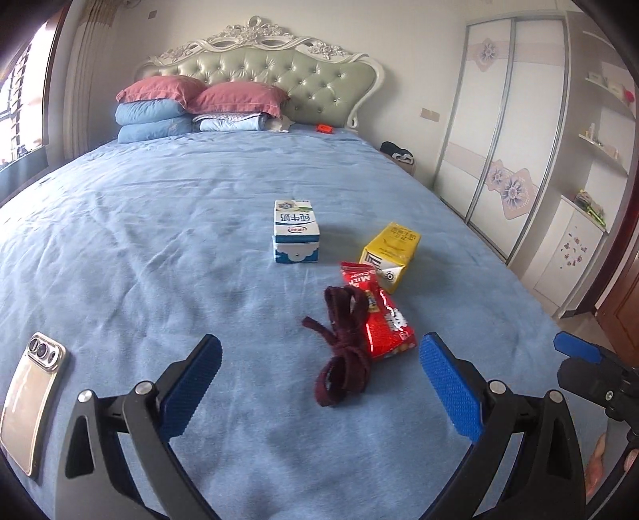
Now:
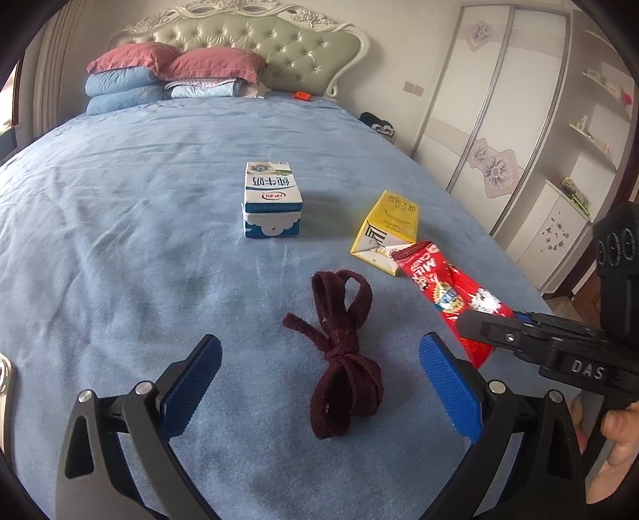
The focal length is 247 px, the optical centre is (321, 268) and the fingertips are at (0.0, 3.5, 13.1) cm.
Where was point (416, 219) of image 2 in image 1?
[413, 246]
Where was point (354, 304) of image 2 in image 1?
[354, 310]
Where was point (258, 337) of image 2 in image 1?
[283, 334]
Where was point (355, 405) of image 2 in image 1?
[347, 382]
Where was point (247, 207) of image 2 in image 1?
[276, 239]
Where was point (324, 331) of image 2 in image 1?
[333, 331]
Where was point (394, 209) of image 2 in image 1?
[393, 238]
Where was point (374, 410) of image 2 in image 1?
[363, 387]
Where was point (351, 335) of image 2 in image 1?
[352, 333]
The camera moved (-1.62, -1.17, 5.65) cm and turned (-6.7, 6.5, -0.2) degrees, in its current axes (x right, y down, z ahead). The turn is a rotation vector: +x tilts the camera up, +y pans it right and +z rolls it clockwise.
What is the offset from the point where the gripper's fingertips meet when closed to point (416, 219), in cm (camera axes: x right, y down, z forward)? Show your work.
Same point in image 1: (413, 246)
Lens distortion: small
Without the rotation = (413, 246) rotated by (6.7, -6.5, 0.2) degrees = (384, 218)
Parallax in x = 384 - 416 = -32 px
Pixels from centre = 384 - 321 = 63 px
Depth = (focal length · move right - pixels from centre · move ahead) / parallax = (247 · (-1.62) - 63 · 5.65) / (-32) = (-400.14 - 355.95) / (-32) = -756.09 / (-32) = 23.6 cm
Right of the camera ≈ 9.7 cm
Down from the camera ≈ -5.0 cm
From the fingertips = (right, down, depth) - fingertips = (9.7, -5.0, 23.6) - (0.0, 3.5, 13.1) = (9.7, -8.5, 10.5) cm
Between the fingers? no
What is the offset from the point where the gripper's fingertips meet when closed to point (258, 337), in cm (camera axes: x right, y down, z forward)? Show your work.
Same point in image 1: (283, 334)
Lens distortion: small
Without the rotation = (283, 334) rotated by (6.7, -6.5, 0.2) degrees = (255, 305)
Parallax in y = 305 - 337 = -32 px
Pixels from centre = 305 - 268 = 37 px
Depth = (focal length · move down - pixels from centre · move ahead) / parallax = (247 · (-1.17) - 37 · 5.65) / (-32) = (-288.99 - 209.05) / (-32) = -498.04 / (-32) = 15.6 cm
Right of the camera ≈ -4.2 cm
Down from the camera ≈ 4.6 cm
From the fingertips = (right, down, depth) - fingertips = (-4.2, 4.6, 15.6) - (0.0, 3.5, 13.1) = (-4.2, 1.1, 2.5) cm
Between the fingers? no
